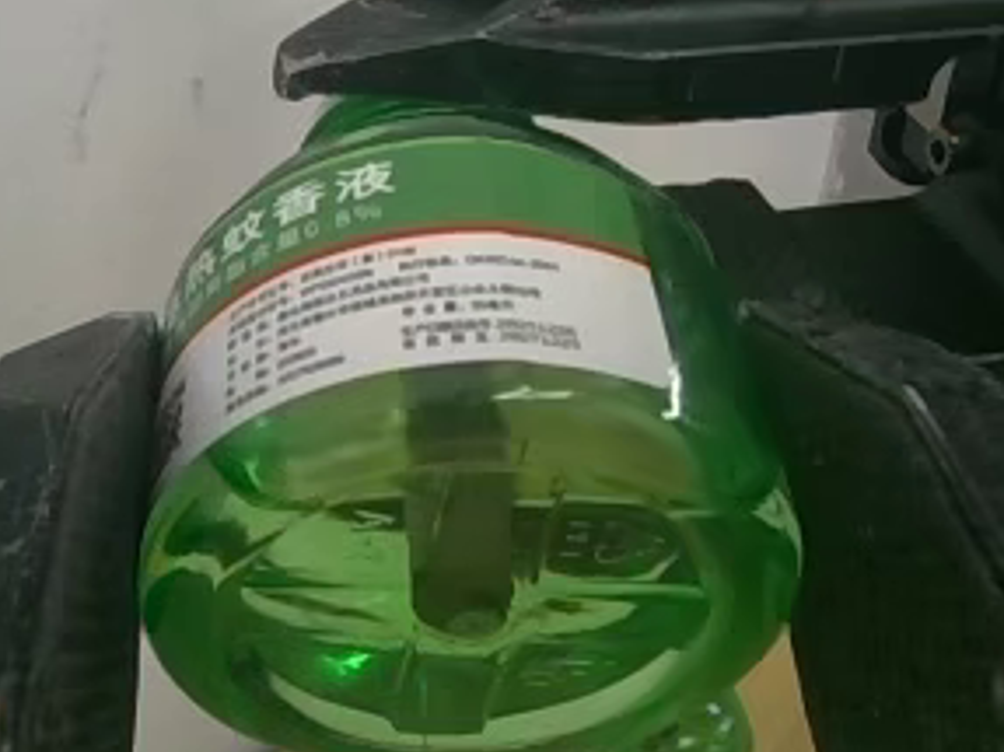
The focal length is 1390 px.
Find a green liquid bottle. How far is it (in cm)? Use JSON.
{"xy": [470, 522], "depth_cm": 8.0}
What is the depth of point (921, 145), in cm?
14.6
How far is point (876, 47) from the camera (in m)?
0.105
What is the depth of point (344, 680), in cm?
8.9
